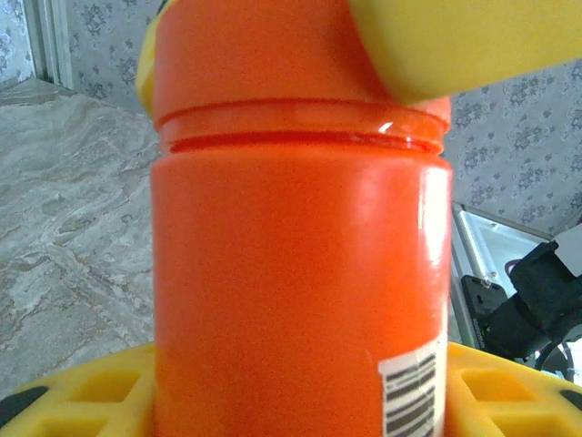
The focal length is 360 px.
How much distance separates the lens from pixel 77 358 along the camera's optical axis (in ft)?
0.972

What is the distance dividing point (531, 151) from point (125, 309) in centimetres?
67.9

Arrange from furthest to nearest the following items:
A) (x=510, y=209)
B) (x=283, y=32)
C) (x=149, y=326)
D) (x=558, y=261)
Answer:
(x=510, y=209) > (x=558, y=261) > (x=149, y=326) > (x=283, y=32)

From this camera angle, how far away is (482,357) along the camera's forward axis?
2.83 inches

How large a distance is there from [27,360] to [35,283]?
76 mm

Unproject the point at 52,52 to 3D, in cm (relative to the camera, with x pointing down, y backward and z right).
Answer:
(-28.2, -59.9, -41.3)

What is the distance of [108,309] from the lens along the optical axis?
33.5cm

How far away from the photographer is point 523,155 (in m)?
0.632

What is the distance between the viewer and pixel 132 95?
65.2cm

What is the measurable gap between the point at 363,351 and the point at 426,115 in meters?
0.035

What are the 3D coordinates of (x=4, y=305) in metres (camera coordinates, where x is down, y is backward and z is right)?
(0.075, -0.308, -0.255)

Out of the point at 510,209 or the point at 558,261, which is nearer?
the point at 558,261

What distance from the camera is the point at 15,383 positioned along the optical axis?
27.0cm

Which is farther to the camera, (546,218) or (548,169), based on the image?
(546,218)

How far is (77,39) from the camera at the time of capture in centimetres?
59.9

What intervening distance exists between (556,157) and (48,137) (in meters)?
0.813

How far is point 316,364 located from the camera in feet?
0.156

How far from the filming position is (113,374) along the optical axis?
2.68 inches

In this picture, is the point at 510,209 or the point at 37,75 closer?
the point at 37,75

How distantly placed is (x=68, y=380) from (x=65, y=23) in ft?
2.330

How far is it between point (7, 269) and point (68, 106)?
12.50 inches

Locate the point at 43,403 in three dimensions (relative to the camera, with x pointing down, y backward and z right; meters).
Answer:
(0.030, -0.057, -0.041)

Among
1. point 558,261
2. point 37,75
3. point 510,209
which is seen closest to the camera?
point 558,261
